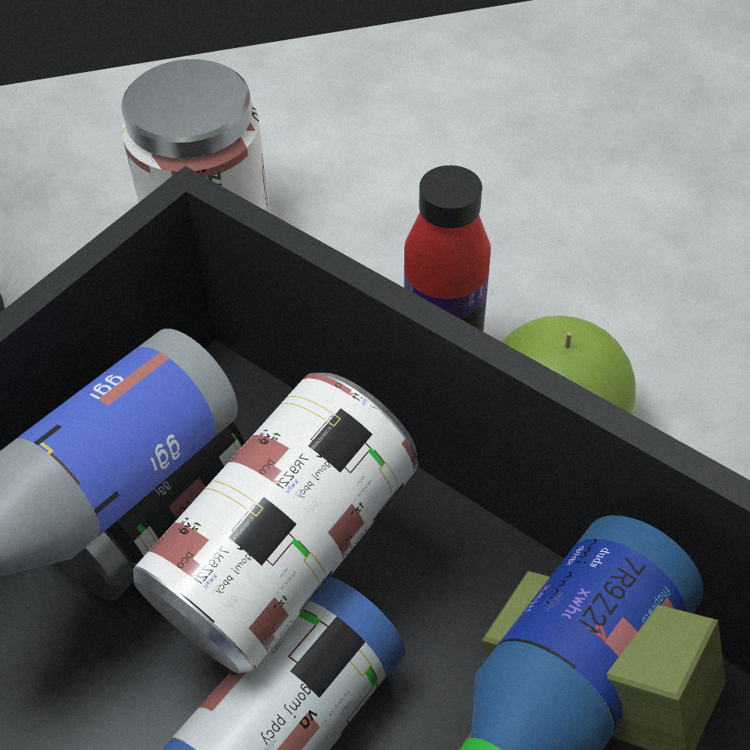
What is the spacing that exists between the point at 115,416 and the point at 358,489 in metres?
0.11

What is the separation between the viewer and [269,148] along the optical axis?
77.1 centimetres

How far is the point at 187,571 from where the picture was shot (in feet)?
1.50

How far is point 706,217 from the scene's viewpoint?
0.72 metres

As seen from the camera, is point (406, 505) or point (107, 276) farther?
point (406, 505)

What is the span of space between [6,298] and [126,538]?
0.758 feet

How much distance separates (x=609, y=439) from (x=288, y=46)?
474mm

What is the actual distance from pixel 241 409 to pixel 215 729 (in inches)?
8.19

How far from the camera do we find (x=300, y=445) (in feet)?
1.58

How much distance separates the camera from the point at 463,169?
0.55 metres

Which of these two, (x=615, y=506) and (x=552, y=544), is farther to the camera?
(x=552, y=544)

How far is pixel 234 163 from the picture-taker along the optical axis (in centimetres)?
63.5

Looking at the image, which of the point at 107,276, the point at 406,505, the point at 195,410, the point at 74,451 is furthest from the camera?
the point at 406,505

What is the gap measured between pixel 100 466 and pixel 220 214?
154 mm

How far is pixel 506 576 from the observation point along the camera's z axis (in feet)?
1.87

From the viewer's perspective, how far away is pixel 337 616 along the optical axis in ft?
1.64

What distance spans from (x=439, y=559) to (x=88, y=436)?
19.4cm

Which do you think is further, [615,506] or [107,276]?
[107,276]

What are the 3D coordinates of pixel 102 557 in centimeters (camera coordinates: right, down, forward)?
(-12.4, 8.3, 52.2)

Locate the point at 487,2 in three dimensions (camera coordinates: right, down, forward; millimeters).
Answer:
(216, -711, 2186)

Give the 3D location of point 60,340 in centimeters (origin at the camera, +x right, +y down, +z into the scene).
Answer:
(-15.1, -1.6, 55.0)

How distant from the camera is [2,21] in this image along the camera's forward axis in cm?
217.2

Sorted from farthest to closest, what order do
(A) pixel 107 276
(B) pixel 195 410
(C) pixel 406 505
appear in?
(C) pixel 406 505
(A) pixel 107 276
(B) pixel 195 410
